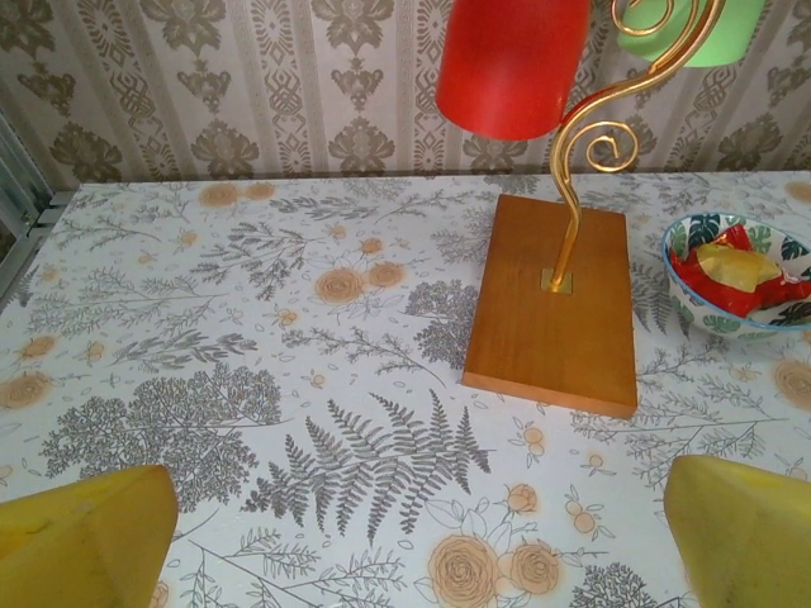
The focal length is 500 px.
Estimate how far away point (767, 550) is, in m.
0.068
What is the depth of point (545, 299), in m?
0.394
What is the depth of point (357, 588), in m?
0.275
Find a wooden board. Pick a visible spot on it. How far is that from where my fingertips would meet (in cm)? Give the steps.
Where the fingertips would meet: pixel (419, 485), depth ≈ 9.4 cm
Wooden board: pixel (559, 348), depth ≈ 36.3 cm
Forward = object depth - fingertip depth = 36.3 - 9.4 = 26.9 cm
Right of the fingertips ≈ 10.8 cm
Down from the fingertips ≈ -0.2 cm
Distance = √(forward² + right² + down²) = √(26.9² + 10.8² + (-0.2)²) = 29.0 cm
